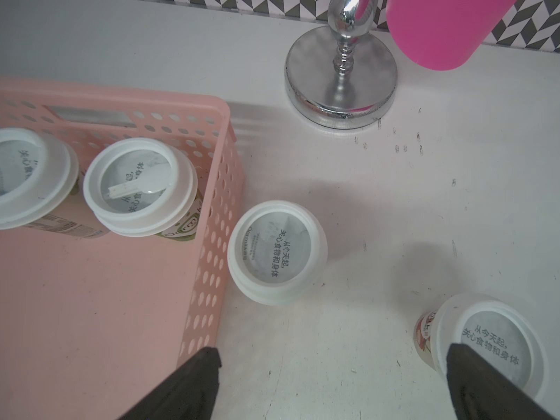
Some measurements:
Where along the depth axis is the cup @ (277, 253), counting from the camera? Round it.
approx. 0.17 metres
Answer this for the image: point (89, 359) closer to the camera than point (135, 68)? (Y/N)
Y
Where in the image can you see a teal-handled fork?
This photo doesn't show any teal-handled fork.
